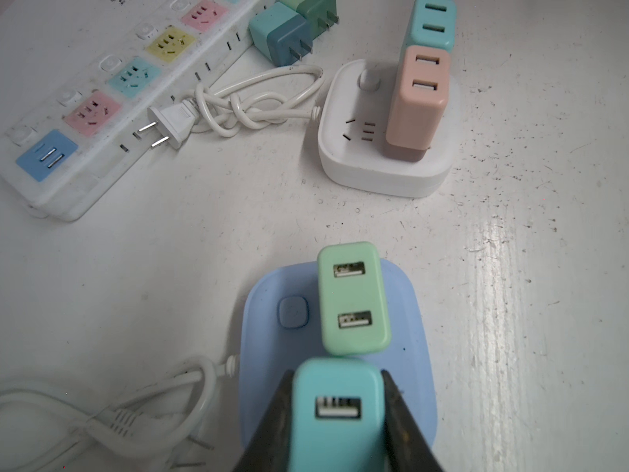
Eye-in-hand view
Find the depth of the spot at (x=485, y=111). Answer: Around 21.1 centimetres.
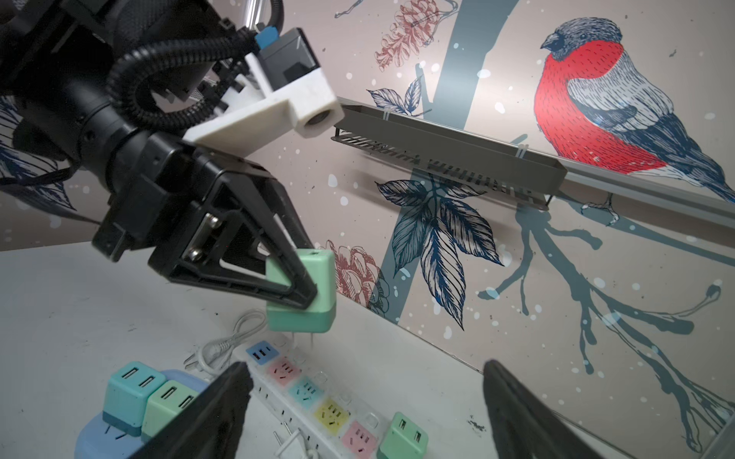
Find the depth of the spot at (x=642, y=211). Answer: Around 45.6 centimetres.
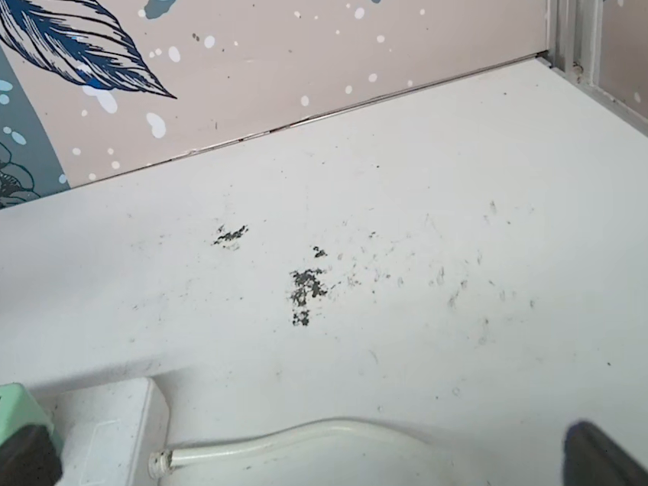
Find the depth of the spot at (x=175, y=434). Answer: Around 29.9 centimetres.
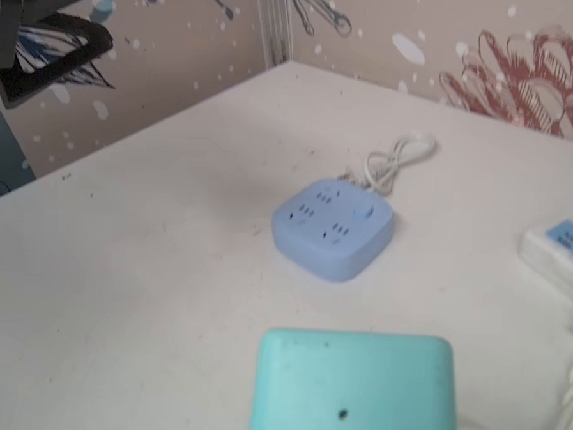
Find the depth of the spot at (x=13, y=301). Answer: Around 41.4 centimetres.
